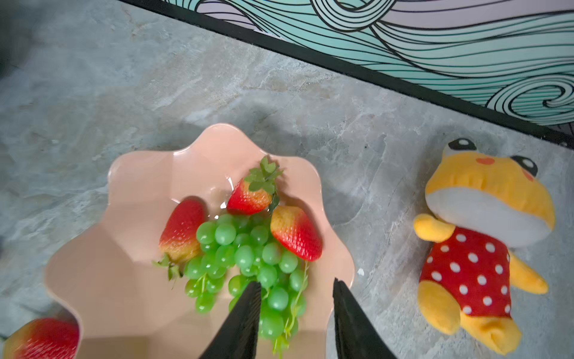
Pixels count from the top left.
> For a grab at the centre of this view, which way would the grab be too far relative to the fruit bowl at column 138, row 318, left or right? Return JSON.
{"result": "right"}
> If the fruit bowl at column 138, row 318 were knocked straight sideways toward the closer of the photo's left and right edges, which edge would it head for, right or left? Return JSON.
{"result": "left"}
